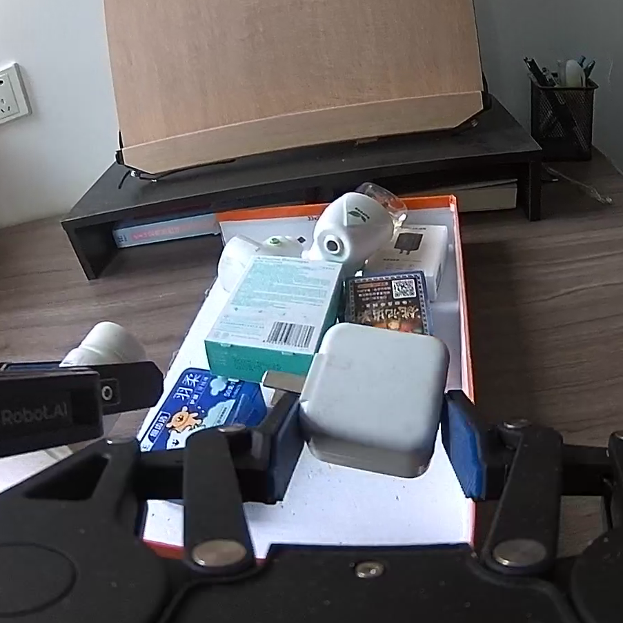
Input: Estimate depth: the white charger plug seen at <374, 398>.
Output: 13.0 centimetres
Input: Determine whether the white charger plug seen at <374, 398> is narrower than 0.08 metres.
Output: Yes
